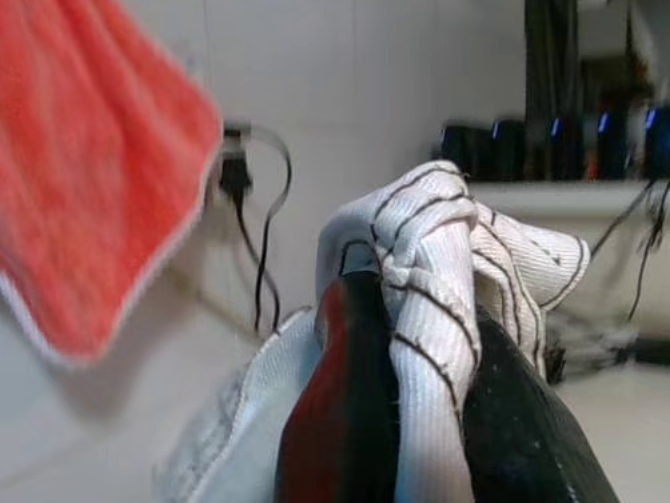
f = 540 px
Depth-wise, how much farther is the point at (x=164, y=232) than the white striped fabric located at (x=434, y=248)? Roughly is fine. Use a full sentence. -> The offset in depth of the point at (x=164, y=232) relative to the white striped fabric located at (x=434, y=248) is 0.31 m.
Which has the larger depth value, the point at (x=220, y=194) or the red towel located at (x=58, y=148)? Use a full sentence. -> Looking at the point at (x=220, y=194) and the red towel located at (x=58, y=148), the one further back is the point at (x=220, y=194).
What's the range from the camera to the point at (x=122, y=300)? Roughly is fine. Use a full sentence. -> The image puts the point at (x=122, y=300) at a depth of 0.36 m.
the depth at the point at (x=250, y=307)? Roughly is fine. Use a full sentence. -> The camera sees the point at (x=250, y=307) at a depth of 0.59 m.
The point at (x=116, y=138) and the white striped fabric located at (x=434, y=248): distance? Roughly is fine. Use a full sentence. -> Between the point at (x=116, y=138) and the white striped fabric located at (x=434, y=248), the distance is 0.35 m.
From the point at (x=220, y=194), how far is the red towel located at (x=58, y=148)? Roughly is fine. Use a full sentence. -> Between the point at (x=220, y=194) and the red towel located at (x=58, y=148), the distance is 0.21 m.
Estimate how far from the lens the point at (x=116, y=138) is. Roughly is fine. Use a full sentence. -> From the lens, the point at (x=116, y=138) is about 0.38 m away.
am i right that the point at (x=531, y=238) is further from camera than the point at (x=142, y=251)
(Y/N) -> N
